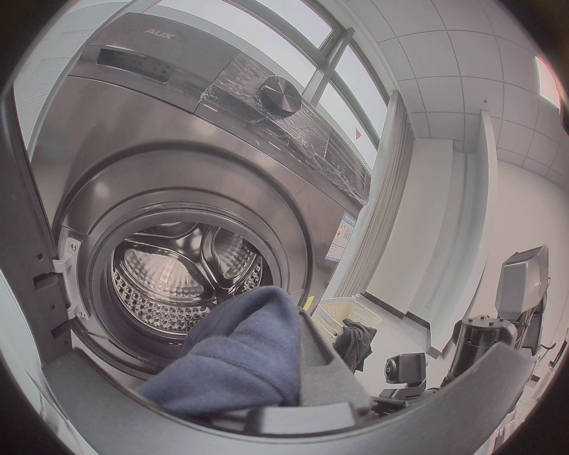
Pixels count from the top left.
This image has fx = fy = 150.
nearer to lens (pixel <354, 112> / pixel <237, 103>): Pixel <237, 103>.
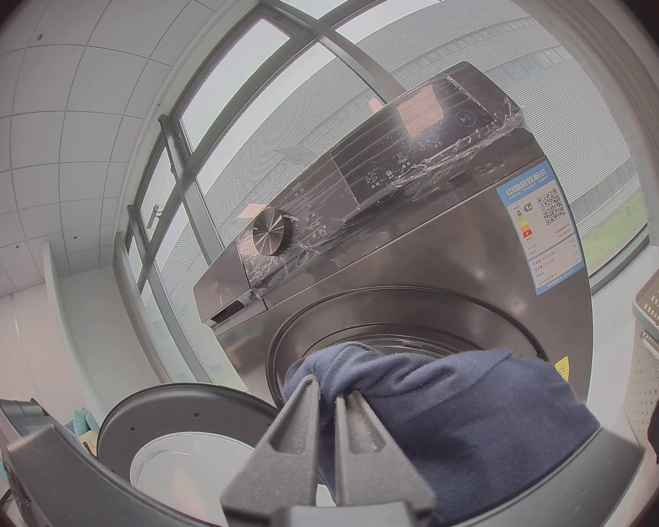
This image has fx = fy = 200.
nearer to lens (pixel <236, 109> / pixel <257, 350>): Pixel <257, 350>.
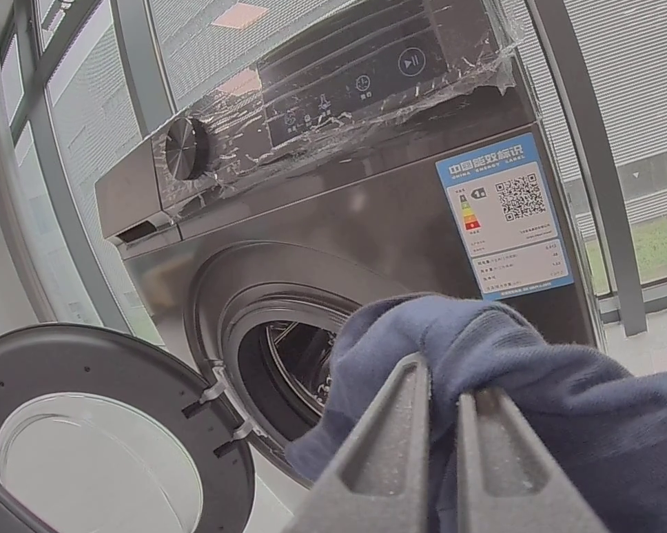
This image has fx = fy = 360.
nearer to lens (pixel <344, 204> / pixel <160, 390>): Pixel <344, 204>.
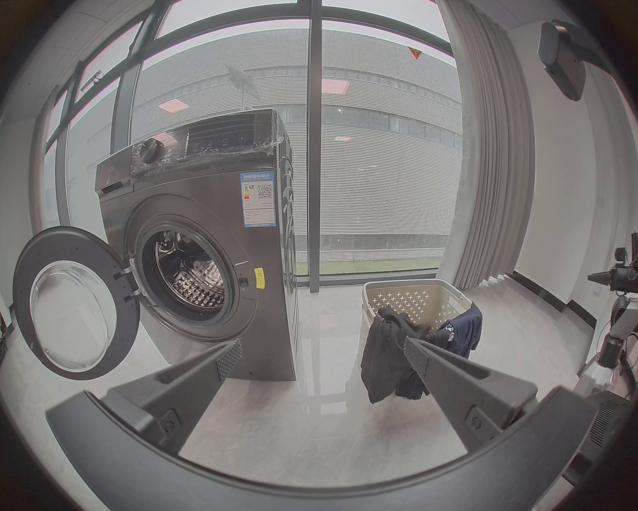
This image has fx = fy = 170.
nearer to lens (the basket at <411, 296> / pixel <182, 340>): Pixel <182, 340>.
